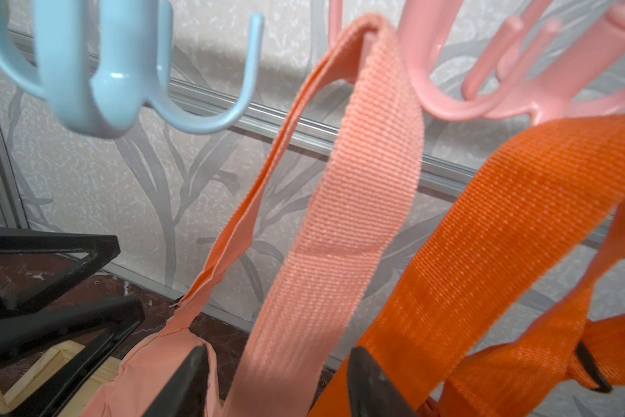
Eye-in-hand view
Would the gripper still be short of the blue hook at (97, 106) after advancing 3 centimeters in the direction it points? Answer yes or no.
No.
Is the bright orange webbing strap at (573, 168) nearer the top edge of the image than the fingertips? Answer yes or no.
Yes.
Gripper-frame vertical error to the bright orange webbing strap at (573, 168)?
It's 6.0 centimeters up.
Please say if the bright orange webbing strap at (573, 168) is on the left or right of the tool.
My answer: right.
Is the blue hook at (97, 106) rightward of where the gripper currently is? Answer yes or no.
No.
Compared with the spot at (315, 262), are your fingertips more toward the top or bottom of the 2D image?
The fingertips are closer to the bottom edge than the spot at (315, 262).
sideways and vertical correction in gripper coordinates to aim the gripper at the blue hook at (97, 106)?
The gripper should go 5.0 centimeters left and 7.6 centimeters up.
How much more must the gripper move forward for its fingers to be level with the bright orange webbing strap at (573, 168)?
Roughly 1.3 centimeters ahead of the tips.
